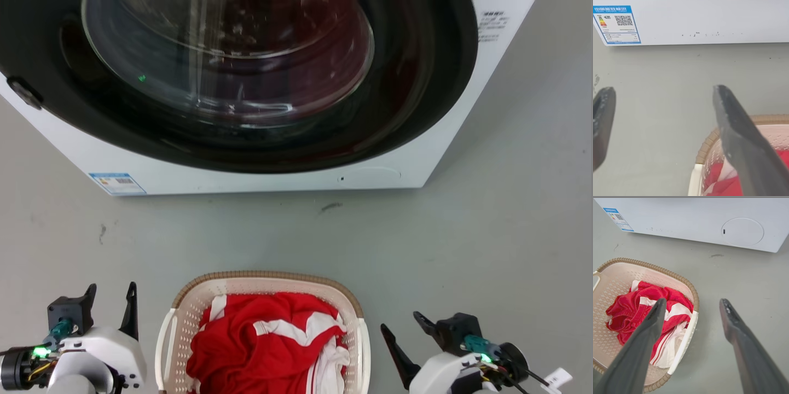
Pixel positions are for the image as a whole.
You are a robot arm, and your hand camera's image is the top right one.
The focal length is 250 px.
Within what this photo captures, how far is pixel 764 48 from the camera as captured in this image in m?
0.535

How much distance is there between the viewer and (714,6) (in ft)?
1.293

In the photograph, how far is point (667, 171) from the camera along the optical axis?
441mm

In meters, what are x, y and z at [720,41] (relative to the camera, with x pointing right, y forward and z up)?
(0.060, 0.489, 0.113)

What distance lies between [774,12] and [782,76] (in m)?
0.147

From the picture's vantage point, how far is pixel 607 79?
0.521 m

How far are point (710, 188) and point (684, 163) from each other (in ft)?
0.221

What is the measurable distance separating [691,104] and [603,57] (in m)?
0.226

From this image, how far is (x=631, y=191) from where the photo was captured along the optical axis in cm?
43.0

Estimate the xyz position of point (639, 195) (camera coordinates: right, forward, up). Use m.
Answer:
(-0.087, 0.428, -0.164)

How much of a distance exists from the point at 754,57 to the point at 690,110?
7.02 inches

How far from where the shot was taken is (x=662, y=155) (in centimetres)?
45.4

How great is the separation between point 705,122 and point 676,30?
0.182 meters

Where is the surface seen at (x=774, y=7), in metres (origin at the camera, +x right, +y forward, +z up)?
(0.136, 0.400, 0.147)

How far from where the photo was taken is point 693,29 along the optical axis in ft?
1.482

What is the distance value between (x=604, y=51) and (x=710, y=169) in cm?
34.4

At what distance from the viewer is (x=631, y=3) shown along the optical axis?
15.07 inches

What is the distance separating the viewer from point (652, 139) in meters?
0.468
